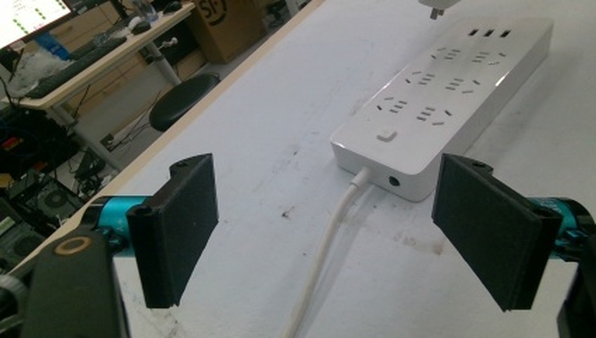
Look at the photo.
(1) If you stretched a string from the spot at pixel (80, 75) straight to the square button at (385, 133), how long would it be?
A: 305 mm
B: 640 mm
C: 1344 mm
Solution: C
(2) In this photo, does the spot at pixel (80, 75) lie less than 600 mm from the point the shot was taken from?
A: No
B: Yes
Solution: A
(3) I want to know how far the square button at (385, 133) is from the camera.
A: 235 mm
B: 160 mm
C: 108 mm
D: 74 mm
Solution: A
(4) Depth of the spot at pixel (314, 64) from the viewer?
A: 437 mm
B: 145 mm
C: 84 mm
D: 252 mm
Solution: A
